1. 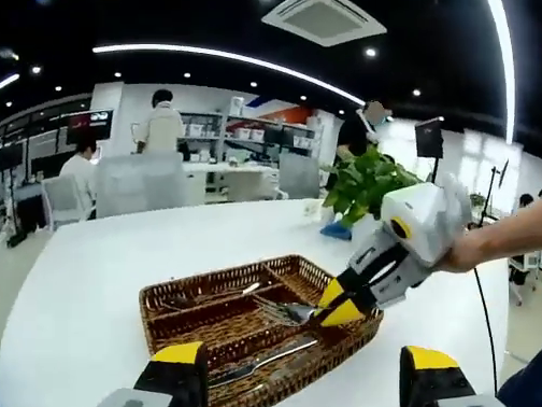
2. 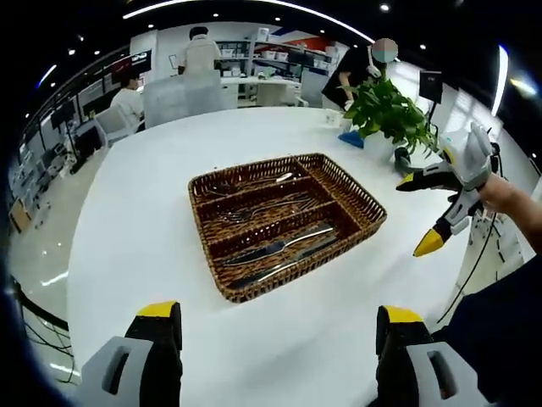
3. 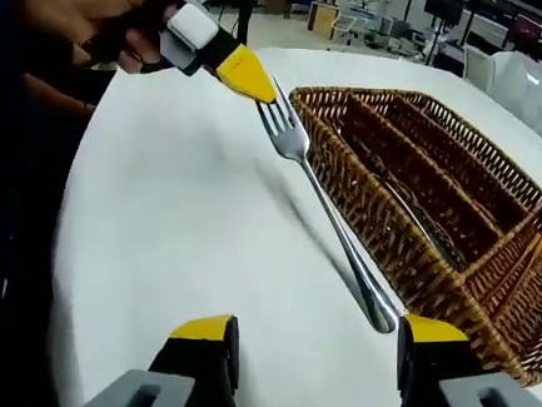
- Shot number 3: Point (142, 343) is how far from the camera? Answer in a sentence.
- I'd estimate 0.6 ft.
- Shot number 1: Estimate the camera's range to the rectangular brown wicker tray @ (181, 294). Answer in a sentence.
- It's 1.2 ft away.
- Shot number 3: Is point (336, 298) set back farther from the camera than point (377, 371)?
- Yes.
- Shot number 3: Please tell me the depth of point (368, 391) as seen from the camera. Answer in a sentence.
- Point (368, 391) sits about 0.5 ft away.
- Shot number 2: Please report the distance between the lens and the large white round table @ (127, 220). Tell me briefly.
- Roughly 1.0 ft.
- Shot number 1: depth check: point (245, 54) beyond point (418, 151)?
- Yes.
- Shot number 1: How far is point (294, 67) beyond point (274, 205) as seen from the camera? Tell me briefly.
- 7.3 ft, approximately.
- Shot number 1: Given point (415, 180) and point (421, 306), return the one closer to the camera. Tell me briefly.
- Point (421, 306), it seems.
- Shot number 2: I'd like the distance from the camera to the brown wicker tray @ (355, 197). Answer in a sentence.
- Its depth is about 1.3 ft.
